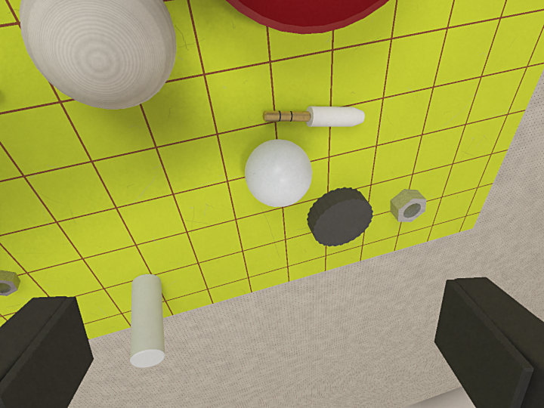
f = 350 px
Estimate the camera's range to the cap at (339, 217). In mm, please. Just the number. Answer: 276
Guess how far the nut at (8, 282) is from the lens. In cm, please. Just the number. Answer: 23.6
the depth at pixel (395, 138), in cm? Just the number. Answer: 26.0
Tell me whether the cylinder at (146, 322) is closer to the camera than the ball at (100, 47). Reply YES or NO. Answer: NO
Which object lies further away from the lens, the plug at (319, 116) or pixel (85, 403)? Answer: pixel (85, 403)
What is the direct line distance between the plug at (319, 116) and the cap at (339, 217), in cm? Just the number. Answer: 9.2
